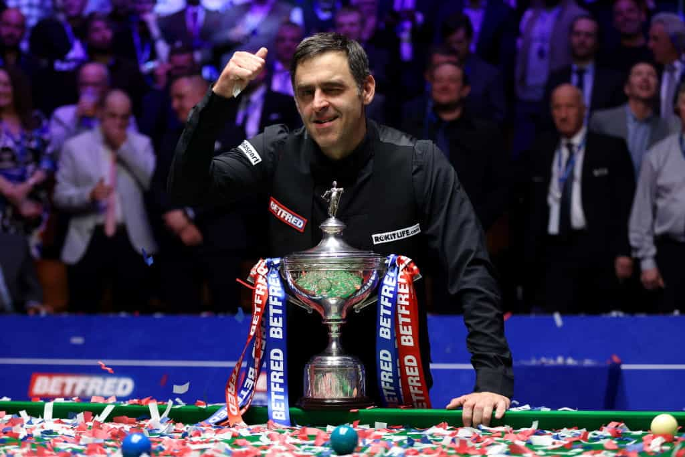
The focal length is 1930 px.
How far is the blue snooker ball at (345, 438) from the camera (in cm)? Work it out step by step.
Edge pixels: (344, 424), (344, 455)
Actual span: about 6.9 cm
Apparent span = 455 - 424 = 31 px
Distance from the camera = focal length * actual span / apparent span = 1930 * 6.9 / 31 = 429.6 cm
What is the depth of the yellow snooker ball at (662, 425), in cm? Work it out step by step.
Edge pixels: (650, 424), (678, 424)
Actual span: about 6.8 cm
Apparent span = 678 - 650 = 28 px
Distance from the camera = focal length * actual span / apparent span = 1930 * 6.8 / 28 = 468.7 cm
